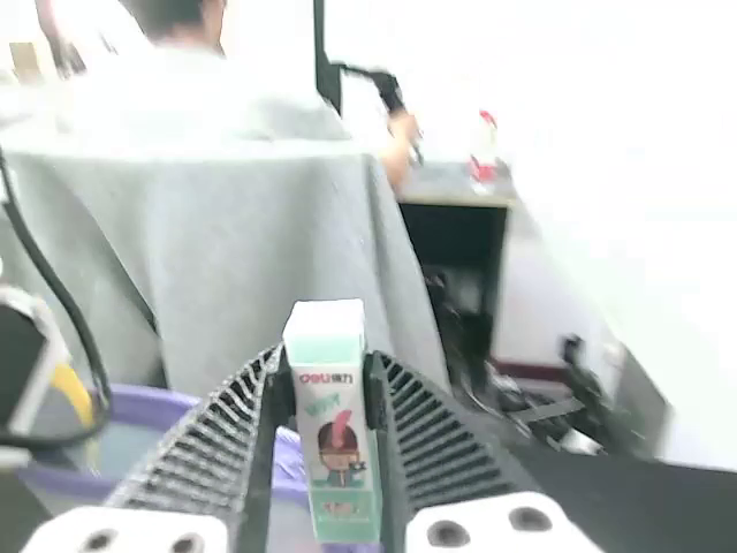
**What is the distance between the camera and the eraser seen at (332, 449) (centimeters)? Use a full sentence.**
The eraser seen at (332, 449) lies at roughly 13.8 cm from the camera.

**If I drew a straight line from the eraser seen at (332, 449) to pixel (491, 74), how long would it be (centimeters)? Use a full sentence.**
The eraser seen at (332, 449) and pixel (491, 74) sit about 175.7 cm from each other.

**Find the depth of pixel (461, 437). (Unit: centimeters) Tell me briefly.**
The z-distance from the camera to pixel (461, 437) is 9.8 cm.

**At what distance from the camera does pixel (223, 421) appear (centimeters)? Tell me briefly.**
The scene depth at pixel (223, 421) is 10.4 cm.

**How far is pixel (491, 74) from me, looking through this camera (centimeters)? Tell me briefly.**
The camera sees pixel (491, 74) at a depth of 169.9 cm.

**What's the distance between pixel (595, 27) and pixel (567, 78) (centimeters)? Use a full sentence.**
In the real scene, pixel (595, 27) and pixel (567, 78) are separated by 15.3 cm, point to point.

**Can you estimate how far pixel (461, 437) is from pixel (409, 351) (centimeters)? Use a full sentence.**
The vector from pixel (409, 351) to pixel (461, 437) has a length of 59.0 cm.

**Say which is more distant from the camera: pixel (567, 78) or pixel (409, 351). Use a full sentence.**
Depth comparison of pixel (567, 78) and pixel (409, 351): the farther is pixel (567, 78).

